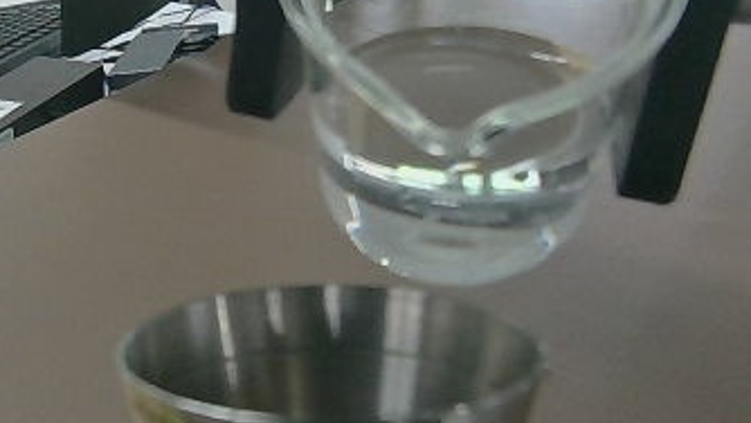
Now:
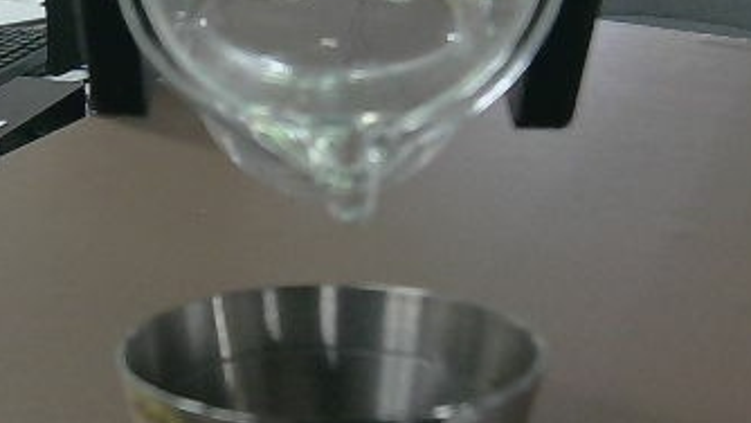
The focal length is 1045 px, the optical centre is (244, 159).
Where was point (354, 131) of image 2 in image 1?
moved
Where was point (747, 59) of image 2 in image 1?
out of view
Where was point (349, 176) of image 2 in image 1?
moved
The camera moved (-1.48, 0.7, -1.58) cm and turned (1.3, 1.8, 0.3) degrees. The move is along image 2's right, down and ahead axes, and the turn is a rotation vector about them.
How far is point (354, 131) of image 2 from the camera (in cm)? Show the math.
Match in image 1: it moved, so can't triangulate
Depth: about 14.6 cm
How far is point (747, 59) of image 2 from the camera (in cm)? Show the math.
Match in image 1: out of view, so can't triangulate
Depth: about 109.3 cm
